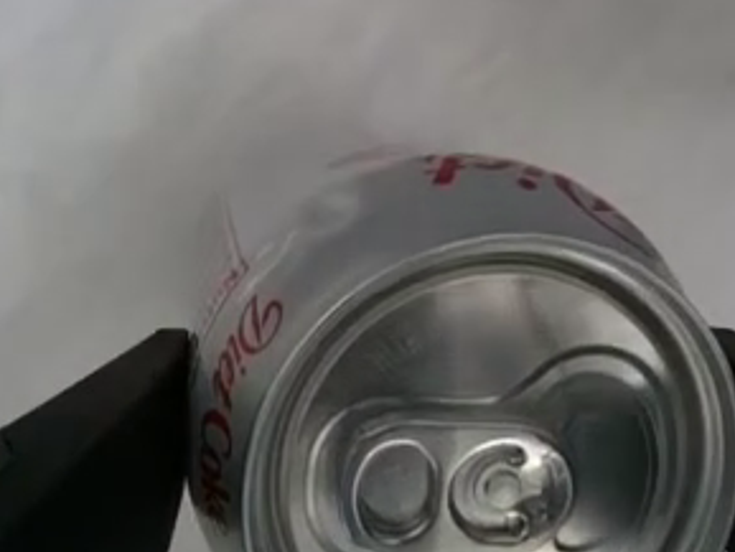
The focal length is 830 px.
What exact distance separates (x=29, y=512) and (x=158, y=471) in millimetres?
26

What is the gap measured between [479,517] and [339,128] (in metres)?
0.125

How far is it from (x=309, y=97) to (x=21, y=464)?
13.6 centimetres

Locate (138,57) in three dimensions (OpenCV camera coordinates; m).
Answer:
(-0.052, -0.050, 0.183)

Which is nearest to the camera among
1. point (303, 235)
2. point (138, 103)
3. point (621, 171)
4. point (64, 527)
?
point (64, 527)

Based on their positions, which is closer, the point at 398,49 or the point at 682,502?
the point at 682,502

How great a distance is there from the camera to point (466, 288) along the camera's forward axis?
8.3 centimetres

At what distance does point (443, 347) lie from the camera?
0.276 feet

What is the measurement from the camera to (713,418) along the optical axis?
87mm

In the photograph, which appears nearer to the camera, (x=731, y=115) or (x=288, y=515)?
(x=288, y=515)

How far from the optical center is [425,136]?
0.200 m

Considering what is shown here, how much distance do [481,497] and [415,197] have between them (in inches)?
1.26

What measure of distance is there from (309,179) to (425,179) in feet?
0.352

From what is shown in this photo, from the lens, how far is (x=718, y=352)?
0.283 feet

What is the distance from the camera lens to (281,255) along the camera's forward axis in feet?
0.301

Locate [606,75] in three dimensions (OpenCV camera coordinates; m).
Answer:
(0.059, -0.050, 0.205)

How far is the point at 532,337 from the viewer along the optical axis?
0.281 ft

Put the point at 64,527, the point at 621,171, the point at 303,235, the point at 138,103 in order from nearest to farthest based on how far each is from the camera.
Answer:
the point at 64,527 → the point at 303,235 → the point at 138,103 → the point at 621,171

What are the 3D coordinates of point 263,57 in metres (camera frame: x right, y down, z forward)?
(-0.024, -0.051, 0.188)

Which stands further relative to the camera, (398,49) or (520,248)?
(398,49)

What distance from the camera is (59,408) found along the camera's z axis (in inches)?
3.27

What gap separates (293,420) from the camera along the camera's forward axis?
0.083m
